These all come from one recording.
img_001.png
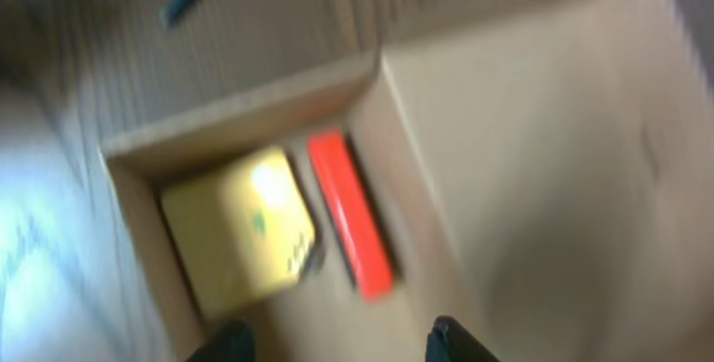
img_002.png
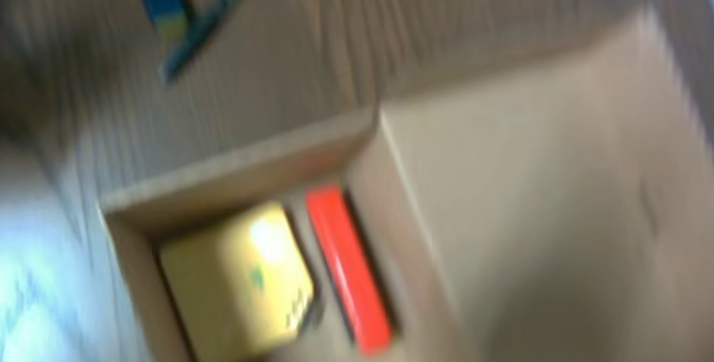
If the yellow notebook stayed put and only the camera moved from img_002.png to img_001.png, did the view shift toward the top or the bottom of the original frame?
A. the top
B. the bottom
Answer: B. the bottom
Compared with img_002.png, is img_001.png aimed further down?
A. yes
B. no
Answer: A. yes
